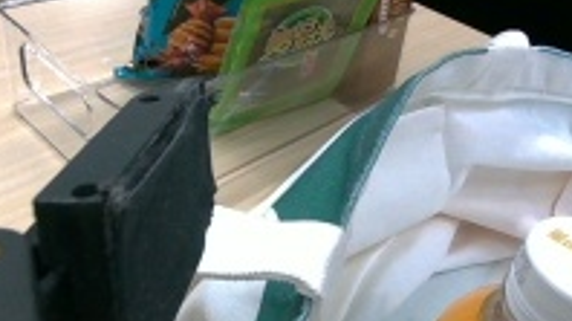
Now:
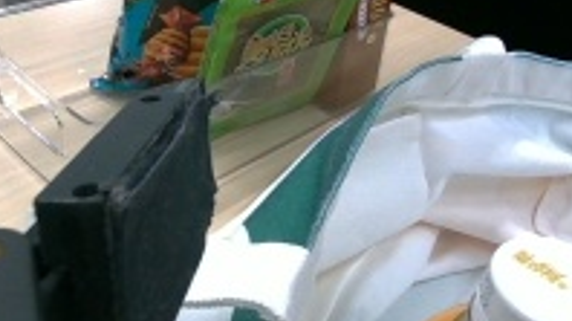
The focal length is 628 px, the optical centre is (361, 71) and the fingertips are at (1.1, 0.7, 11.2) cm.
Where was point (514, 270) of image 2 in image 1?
[550, 247]
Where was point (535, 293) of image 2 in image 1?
[571, 269]
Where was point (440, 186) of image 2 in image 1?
[461, 178]
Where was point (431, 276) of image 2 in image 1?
[451, 267]
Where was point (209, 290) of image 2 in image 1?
[241, 265]
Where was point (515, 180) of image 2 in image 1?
[535, 174]
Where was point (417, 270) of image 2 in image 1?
[437, 261]
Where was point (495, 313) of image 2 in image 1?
[531, 288]
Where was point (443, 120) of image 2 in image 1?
[466, 112]
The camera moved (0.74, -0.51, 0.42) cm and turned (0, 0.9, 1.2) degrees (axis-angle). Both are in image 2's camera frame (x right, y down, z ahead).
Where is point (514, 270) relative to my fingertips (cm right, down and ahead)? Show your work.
Match in image 1: (550, 247)
Lens distortion: small
Corrected for the turn = (550, 247) rotated by (0, -0.9, -1.2) degrees = (543, 242)
Parallax in x = 543 - 514 = 29 px
Pixels from centre = 543 - 361 = 182 px
Depth = (focal length × move right - pixels from centre × move ahead) / parallax = (628 × 0.74 - 182 × 0.42) / 29 = (464.72 - 76.44) / 29 = 388.28 / 29 = 13.4 cm
Right of the camera = (x - centre x) × depth / focal length = (514 - 361) × 13.4 / 628 = 3.3 cm
Down from the camera = (y - centre y) × depth / focal length = (270 - 71) × 13.4 / 628 = 4.2 cm
From the fingertips = (right, down, depth) - fingertips = (3.3, 4.2, 13.4) - (1.1, 0.7, 11.2) = (2.2, 3.5, 2.2) cm
Between the fingers? no
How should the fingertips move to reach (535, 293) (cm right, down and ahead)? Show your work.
Match in image 1: (571, 269)
Lens distortion: small
Corrected for the turn = (571, 269) rotated by (0, -0.9, -1.2) degrees = (564, 264)
Parallax in x = 564 - 535 = 29 px
Pixels from centre = 564 - 361 = 203 px
Depth = (focal length × move right - pixels from centre × move ahead) / parallax = (628 × 0.74 - 203 × 0.42) / 29 = (464.72 - 85.26) / 29 = 379.46 / 29 = 13.1 cm
Right of the camera = (x - centre x) × depth / focal length = (535 - 361) × 13.1 / 628 = 3.6 cm
Down from the camera = (y - centre y) × depth / focal length = (293 - 71) × 13.1 / 628 = 4.6 cm
From the fingertips = (right, down, depth) - fingertips = (3.6, 4.6, 13.1) - (1.1, 0.7, 11.2) = (2.5, 3.9, 1.9) cm
Between the fingers? no
